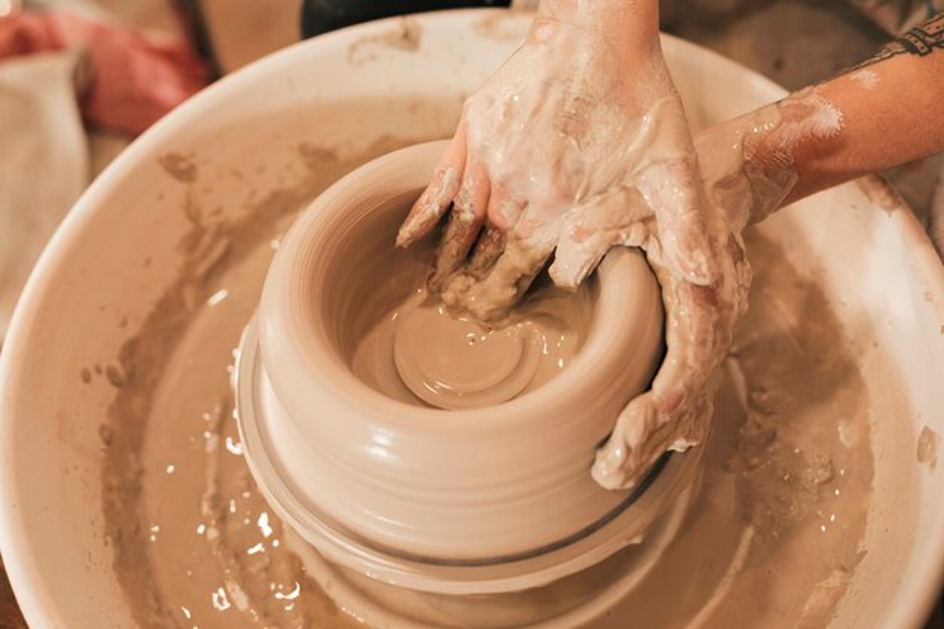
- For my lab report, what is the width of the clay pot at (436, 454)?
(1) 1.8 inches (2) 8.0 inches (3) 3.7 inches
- 2
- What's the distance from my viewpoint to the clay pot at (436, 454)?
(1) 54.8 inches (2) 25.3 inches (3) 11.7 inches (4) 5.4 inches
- 2
